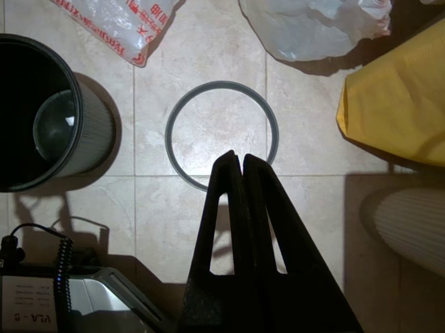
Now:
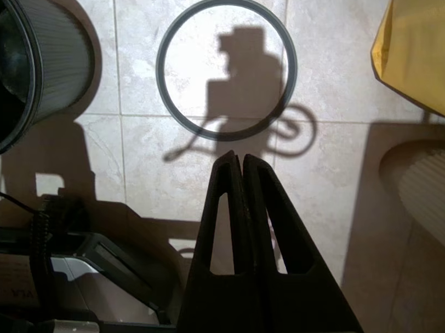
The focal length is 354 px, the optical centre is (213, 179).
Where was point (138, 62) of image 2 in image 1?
[151, 132]
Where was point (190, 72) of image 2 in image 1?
[193, 139]
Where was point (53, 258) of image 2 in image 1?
[73, 281]
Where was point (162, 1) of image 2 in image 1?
[170, 87]
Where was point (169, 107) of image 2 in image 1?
[175, 168]
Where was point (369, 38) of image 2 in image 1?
[333, 108]
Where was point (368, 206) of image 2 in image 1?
[356, 250]
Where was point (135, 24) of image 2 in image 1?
[149, 104]
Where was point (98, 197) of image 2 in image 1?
[110, 251]
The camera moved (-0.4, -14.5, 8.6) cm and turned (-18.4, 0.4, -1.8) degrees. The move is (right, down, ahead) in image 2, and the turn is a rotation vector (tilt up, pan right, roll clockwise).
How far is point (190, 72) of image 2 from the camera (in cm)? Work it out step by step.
Same point in image 1: (193, 139)
Lens distortion: small
Without the rotation = (193, 139) rotated by (18.4, -0.4, 1.8) degrees = (192, 14)
Parallax in y = 14 - 72 = -58 px
Pixels from centre = 14 - 179 = -165 px
Depth = (focal length * move down - pixels from centre * move ahead) / parallax = (354 * (-14.5) - (-165) * 8.6) / (-58) = (-5133 - (-1419)) / (-58) = -3714 / (-58) = 64.0 cm
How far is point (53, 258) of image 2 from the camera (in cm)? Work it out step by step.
Same point in image 1: (73, 281)
Lens distortion: small
Without the rotation = (73, 281) rotated by (18.4, -0.4, 1.8) degrees = (74, 160)
Parallax in y = 160 - 258 = -98 px
Pixels from centre = 160 - 179 = -19 px
Depth = (focal length * move down - pixels from centre * move ahead) / parallax = (354 * (-14.5) - (-19) * 8.6) / (-98) = (-5133 - (-163.4)) / (-98) = -4969.6 / (-98) = 50.7 cm
